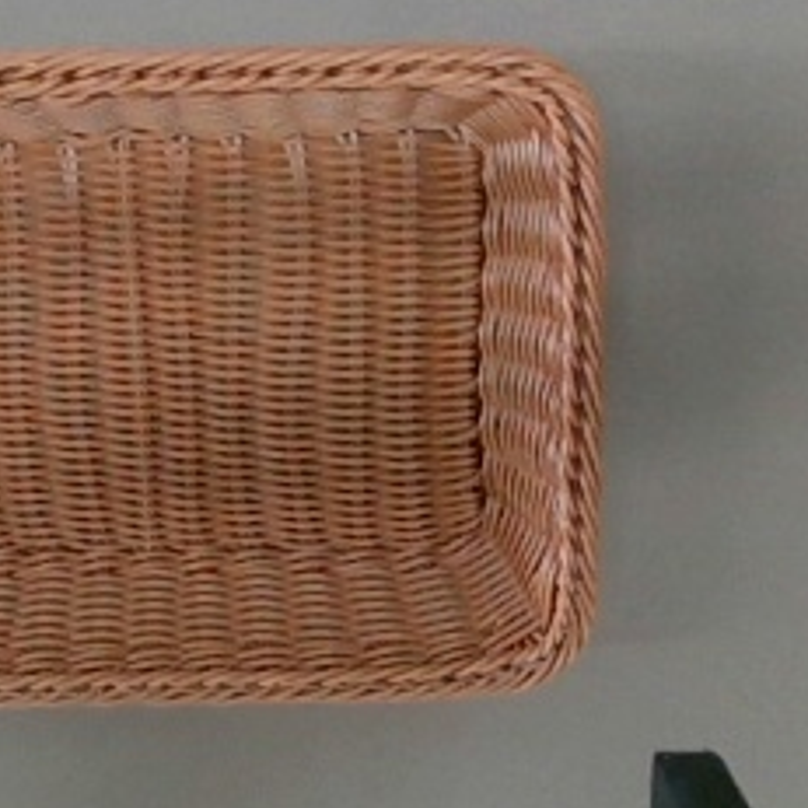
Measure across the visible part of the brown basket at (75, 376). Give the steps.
Real size ≈ 23.9 cm
Edges: (92, 53), (106, 700)
Size in pixels = sqrt((106 - 92)^2 + (700 - 53)^2) = 647 px
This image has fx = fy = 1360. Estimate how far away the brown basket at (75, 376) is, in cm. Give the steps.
Distance from the camera = focal length * real size / size in pixels = 1360 * 23.9 / 647 = 50.2 cm
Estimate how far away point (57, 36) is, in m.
0.505
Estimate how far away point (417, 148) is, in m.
0.510
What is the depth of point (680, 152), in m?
0.520
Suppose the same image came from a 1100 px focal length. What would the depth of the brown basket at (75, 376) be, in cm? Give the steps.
Distance from the camera = focal length * real size / size in pixels = 1100 * 23.9 / 647 = 40.6 cm
